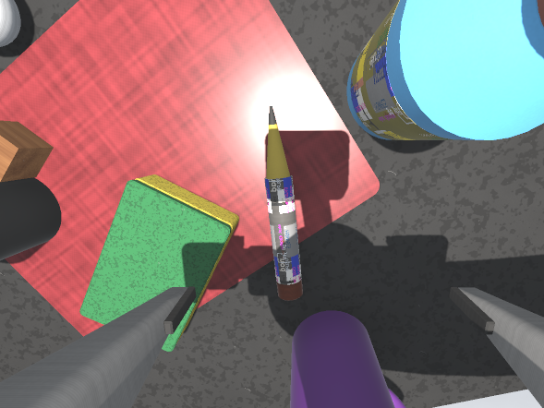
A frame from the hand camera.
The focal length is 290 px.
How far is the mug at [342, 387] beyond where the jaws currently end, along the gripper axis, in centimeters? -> 3.8 cm from the fingertips.
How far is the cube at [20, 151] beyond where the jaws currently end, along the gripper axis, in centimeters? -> 9.2 cm from the fingertips.
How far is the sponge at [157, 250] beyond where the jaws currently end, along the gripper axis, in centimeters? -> 8.2 cm from the fingertips.
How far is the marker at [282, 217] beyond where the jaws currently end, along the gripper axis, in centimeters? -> 9.6 cm from the fingertips.
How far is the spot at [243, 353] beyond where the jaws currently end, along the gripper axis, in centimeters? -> 11.5 cm from the fingertips.
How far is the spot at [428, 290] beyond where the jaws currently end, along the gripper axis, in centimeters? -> 11.4 cm from the fingertips.
